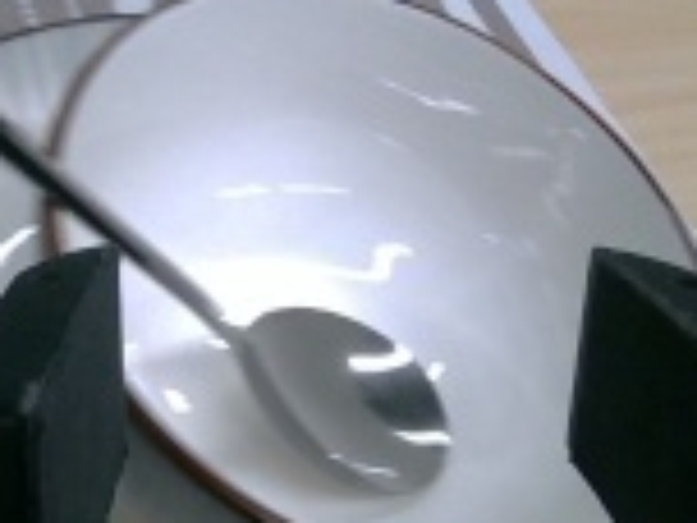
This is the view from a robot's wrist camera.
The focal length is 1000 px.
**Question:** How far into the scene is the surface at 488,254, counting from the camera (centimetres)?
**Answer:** 19cm

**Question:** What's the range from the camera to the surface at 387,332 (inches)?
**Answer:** 8in

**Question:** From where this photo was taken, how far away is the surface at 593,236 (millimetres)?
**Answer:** 191mm

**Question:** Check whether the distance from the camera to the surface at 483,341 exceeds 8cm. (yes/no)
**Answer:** yes

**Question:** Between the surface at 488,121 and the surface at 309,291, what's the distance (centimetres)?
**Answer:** 5cm

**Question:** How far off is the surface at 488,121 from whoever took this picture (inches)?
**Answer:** 8in

